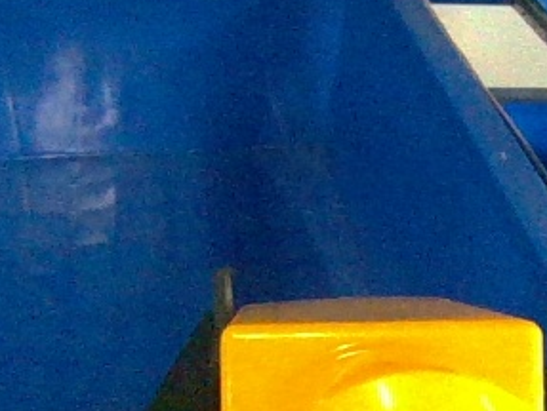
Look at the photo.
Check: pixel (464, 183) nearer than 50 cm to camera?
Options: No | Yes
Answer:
Yes
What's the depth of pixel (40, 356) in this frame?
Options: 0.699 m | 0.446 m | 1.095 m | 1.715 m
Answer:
0.446 m
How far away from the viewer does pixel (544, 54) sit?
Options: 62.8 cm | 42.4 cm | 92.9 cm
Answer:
92.9 cm
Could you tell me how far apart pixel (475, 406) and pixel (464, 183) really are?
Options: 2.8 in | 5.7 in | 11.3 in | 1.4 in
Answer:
11.3 in
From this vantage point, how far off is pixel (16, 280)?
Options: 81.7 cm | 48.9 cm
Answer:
48.9 cm
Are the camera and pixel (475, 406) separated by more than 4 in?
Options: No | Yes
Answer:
No
